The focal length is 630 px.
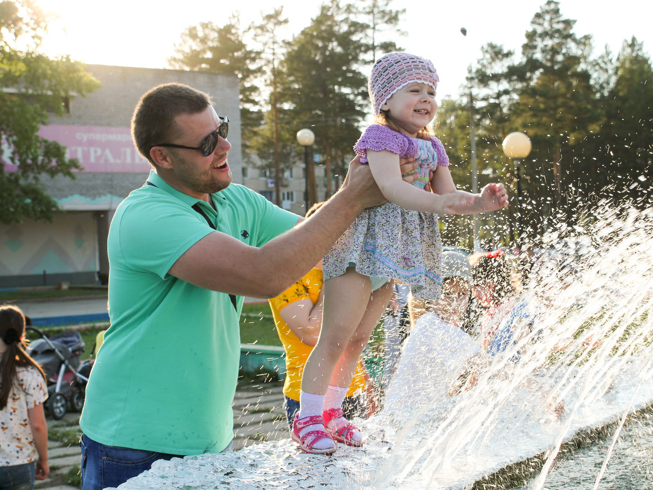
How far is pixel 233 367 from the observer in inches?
86.7

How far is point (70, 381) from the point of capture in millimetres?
7630

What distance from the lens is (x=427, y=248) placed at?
8.87 ft

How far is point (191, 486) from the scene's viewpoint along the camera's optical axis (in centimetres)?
198

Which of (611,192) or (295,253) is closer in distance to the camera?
(295,253)

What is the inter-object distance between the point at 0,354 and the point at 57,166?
1931 cm

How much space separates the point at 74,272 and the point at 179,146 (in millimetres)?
28414

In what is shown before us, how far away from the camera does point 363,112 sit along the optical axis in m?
32.4

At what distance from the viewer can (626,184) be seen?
11010 millimetres

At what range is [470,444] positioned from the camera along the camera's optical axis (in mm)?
2492

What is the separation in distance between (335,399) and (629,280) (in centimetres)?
192

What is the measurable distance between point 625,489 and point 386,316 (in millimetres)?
2026

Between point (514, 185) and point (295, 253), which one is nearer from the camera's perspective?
point (295, 253)

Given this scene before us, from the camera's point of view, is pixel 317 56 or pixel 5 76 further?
pixel 317 56

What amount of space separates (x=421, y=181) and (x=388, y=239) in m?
0.29

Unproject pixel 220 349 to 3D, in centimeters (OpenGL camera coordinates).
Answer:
(-36, -35, -214)

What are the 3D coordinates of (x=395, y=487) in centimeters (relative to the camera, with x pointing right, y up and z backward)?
(23, -82, -213)

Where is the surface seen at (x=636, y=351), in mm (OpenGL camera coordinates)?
(2179, -745, -4421)

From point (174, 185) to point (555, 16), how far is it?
30.7 m

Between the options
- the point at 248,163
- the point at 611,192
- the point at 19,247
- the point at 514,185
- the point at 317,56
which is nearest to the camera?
the point at 611,192

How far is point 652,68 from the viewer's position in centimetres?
2819

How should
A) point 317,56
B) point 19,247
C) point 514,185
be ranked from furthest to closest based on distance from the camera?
1. point 317,56
2. point 19,247
3. point 514,185

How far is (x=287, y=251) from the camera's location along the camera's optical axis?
2.01 metres
